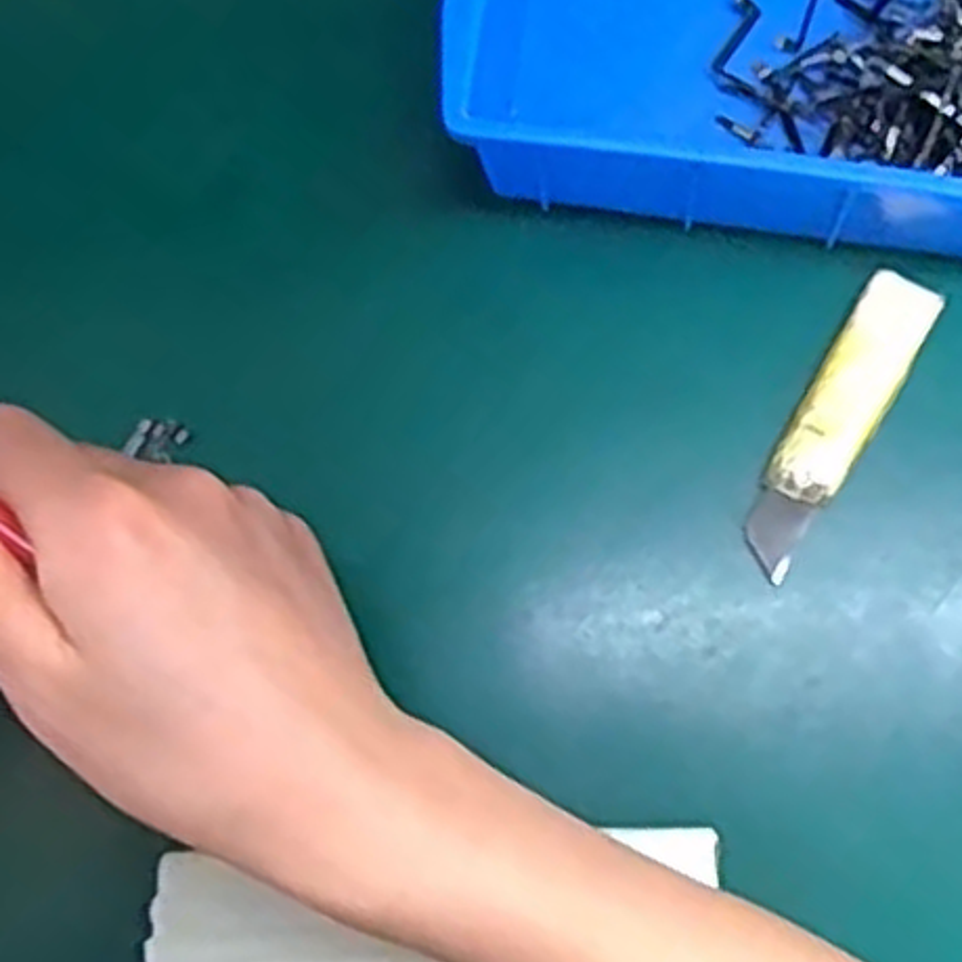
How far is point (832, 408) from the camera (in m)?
0.413
